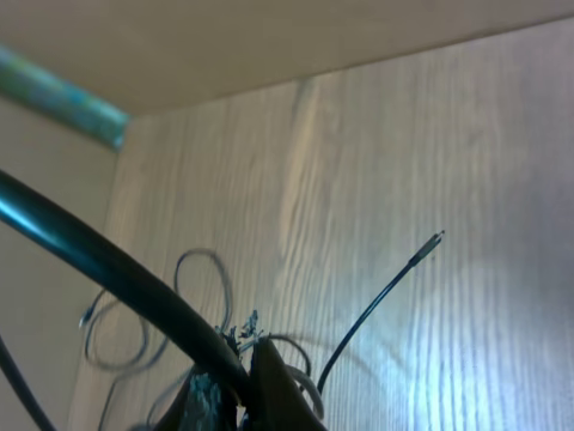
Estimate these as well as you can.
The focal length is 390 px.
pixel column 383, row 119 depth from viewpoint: 19 in.
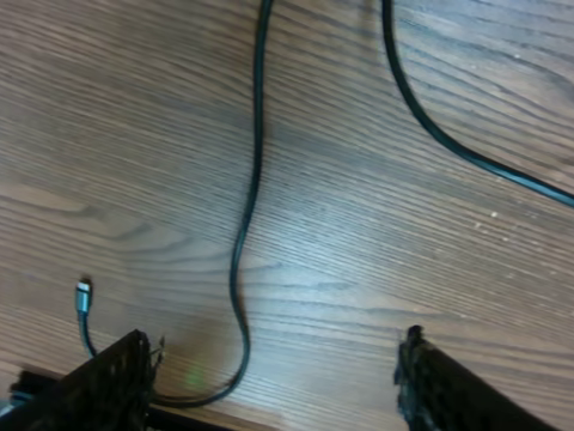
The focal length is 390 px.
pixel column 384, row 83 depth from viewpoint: 8 in.
